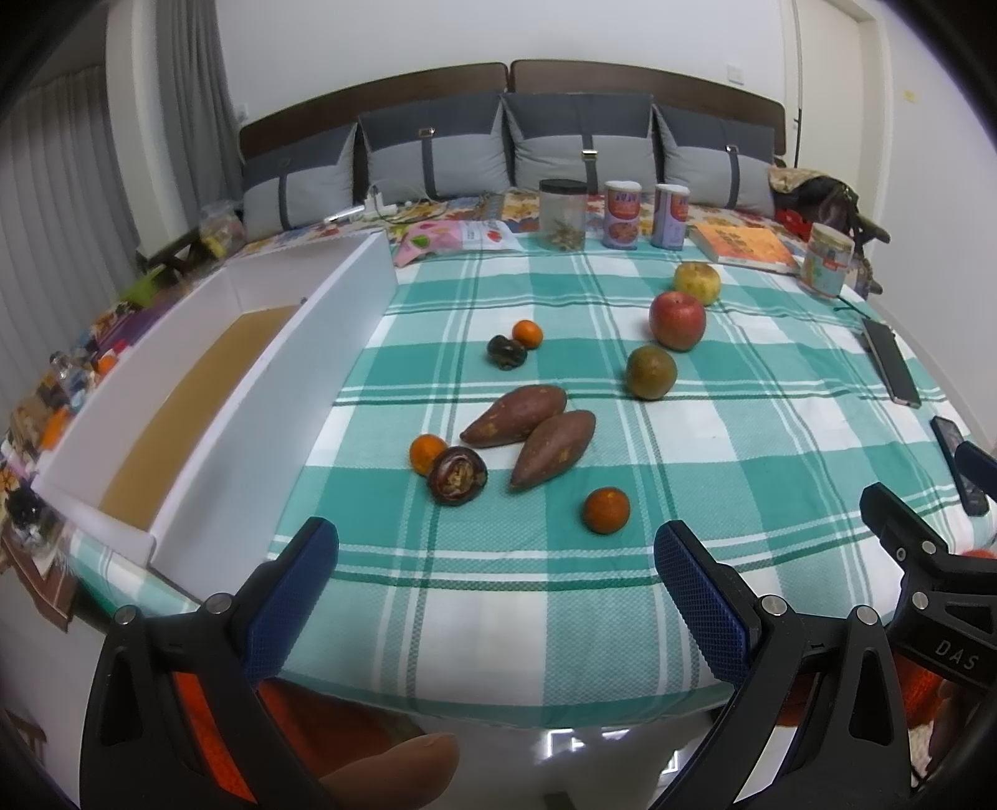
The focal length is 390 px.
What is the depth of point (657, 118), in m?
1.09
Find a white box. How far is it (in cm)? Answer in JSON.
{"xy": [212, 527], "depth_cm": 19.1}
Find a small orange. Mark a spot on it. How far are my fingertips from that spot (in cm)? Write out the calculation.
Where the fingertips would meet: at (494, 512), depth ≈ 13.1 cm
Small orange: at (427, 445), depth ≈ 28.4 cm
Forward = object depth - fingertip depth = 28.4 - 13.1 = 15.3 cm
Right of the fingertips ≈ -5.0 cm
Down from the fingertips ≈ -1.0 cm
Distance = √(forward² + right² + down²) = √(15.3² + (-5.0)² + (-1.0)²) = 16.1 cm
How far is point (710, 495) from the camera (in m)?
0.26
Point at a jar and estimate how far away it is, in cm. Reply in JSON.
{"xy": [562, 198], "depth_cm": 55.8}
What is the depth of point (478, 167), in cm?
121.1
